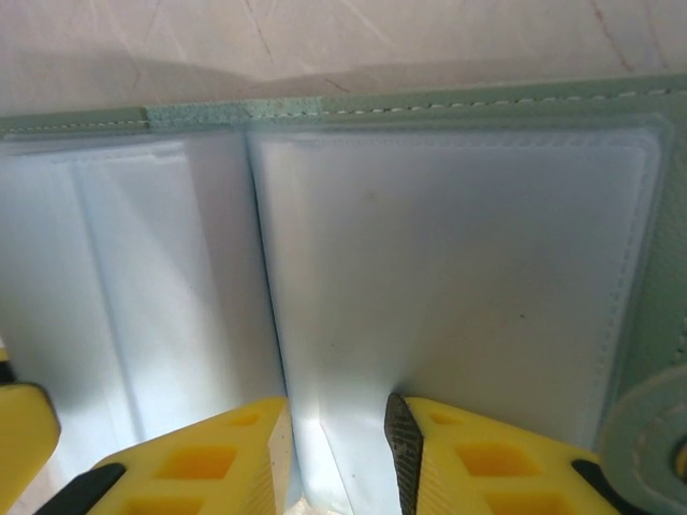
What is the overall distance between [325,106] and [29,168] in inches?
2.42

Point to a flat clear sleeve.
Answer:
(461,279)

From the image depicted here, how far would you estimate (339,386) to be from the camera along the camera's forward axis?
0.290 feet

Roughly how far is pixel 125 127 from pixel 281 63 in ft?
0.141

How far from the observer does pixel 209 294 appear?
83mm

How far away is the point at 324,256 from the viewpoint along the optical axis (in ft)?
0.258

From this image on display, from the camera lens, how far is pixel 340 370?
0.285 ft

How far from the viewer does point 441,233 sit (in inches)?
2.70

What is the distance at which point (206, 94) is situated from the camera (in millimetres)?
84

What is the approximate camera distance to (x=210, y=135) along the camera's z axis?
0.251 ft

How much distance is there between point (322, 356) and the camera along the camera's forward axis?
0.287 ft

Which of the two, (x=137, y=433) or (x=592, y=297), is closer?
(x=592, y=297)

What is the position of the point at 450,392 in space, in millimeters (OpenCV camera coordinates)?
(21, 25, 79)

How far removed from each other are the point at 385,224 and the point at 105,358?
0.244 feet

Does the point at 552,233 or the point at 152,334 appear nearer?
the point at 552,233

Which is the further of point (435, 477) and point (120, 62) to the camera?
point (120, 62)

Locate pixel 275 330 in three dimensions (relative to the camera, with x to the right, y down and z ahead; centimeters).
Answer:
(-1.4, 1.6, 9.3)

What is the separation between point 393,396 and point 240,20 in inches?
3.06
